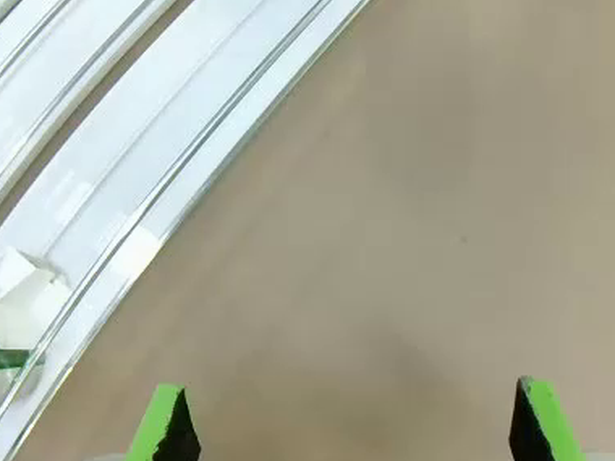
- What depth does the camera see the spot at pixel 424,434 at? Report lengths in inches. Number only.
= 9.8
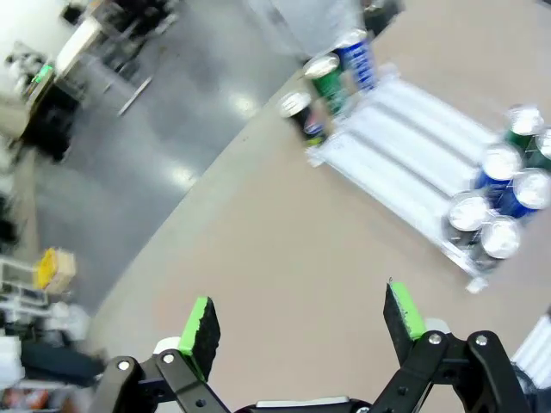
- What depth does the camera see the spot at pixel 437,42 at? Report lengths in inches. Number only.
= 21.2
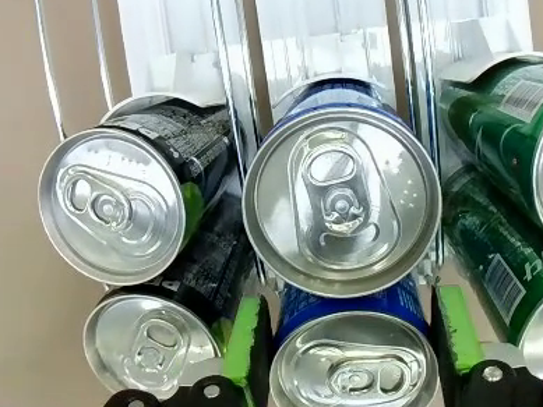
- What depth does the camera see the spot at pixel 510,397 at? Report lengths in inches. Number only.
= 3.8
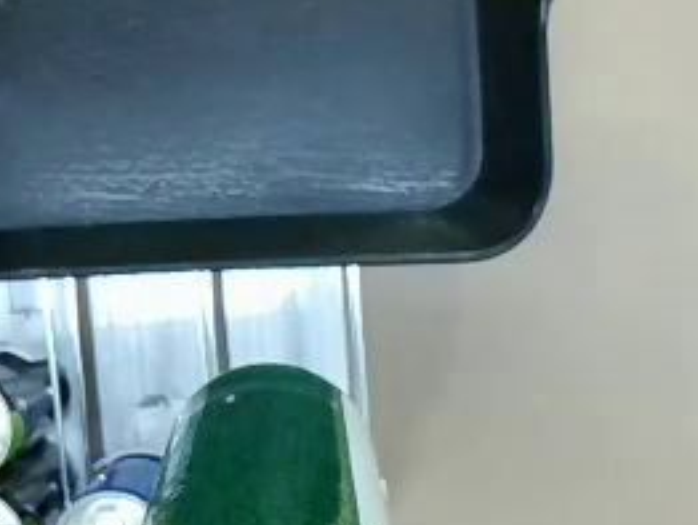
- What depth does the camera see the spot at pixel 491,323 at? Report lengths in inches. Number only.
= 21.2
